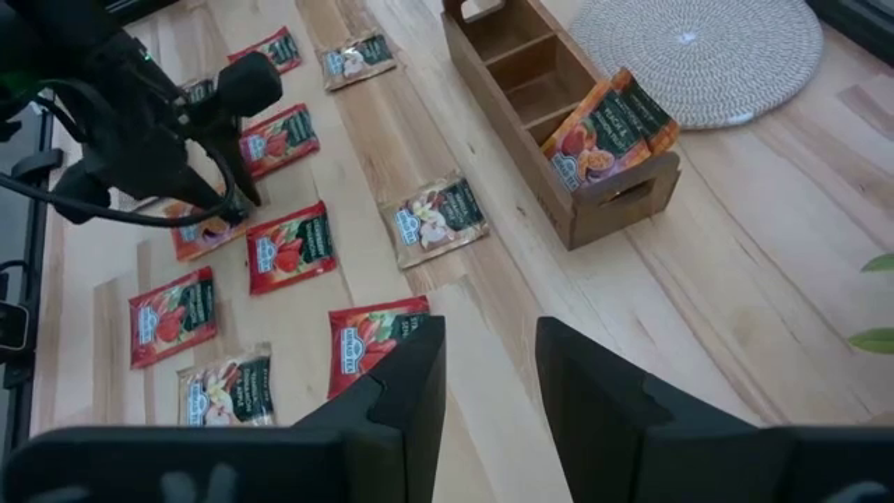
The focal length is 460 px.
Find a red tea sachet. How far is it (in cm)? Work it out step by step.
Location: (172, 312)
Edges: (131, 335), (214, 300)
Span in pixels = sqrt((214 - 131)^2 + (335 - 300)^2) = 90 px
Physical span ≈ 7.4 cm
Distance from the camera = focal length * physical span / span in pixels = 460 * 7.4 / 90 = 37.8 cm
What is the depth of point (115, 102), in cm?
28.6
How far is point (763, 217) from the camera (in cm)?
31.5
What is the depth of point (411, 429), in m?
0.06
